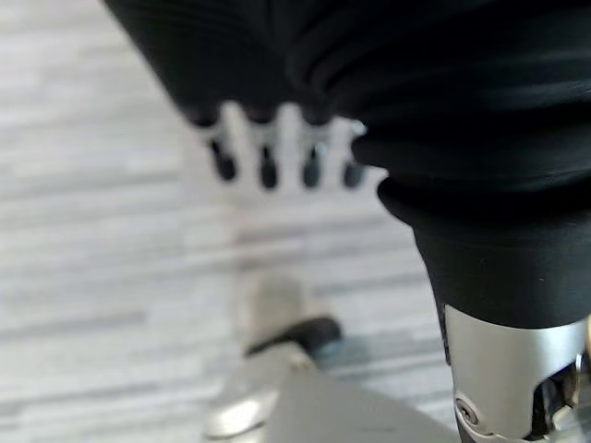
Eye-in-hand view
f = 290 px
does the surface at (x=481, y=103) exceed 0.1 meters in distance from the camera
no

